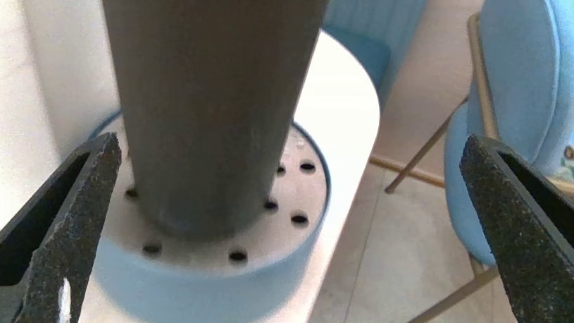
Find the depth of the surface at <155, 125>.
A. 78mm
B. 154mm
B. 154mm
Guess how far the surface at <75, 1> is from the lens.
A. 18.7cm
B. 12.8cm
A. 18.7cm
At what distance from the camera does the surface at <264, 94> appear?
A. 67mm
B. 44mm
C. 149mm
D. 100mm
C. 149mm
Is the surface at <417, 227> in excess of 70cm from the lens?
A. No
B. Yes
B. Yes
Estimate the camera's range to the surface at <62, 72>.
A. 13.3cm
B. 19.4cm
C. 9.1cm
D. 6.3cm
B. 19.4cm
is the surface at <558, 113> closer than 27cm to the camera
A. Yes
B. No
B. No
